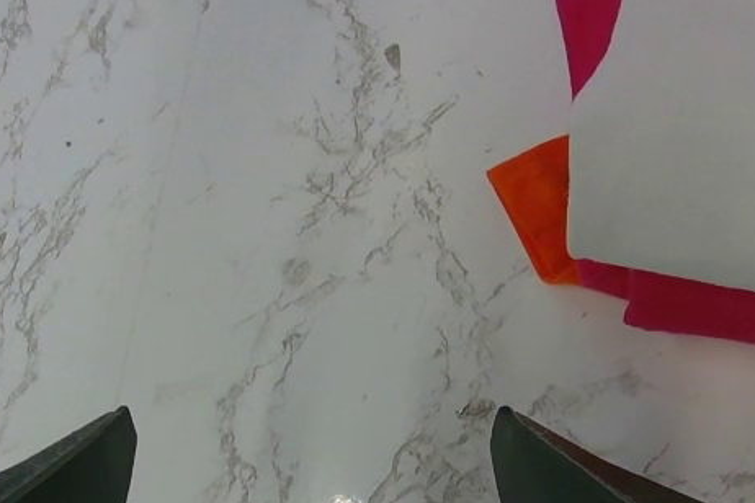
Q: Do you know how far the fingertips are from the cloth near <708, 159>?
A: roughly 10.6 cm
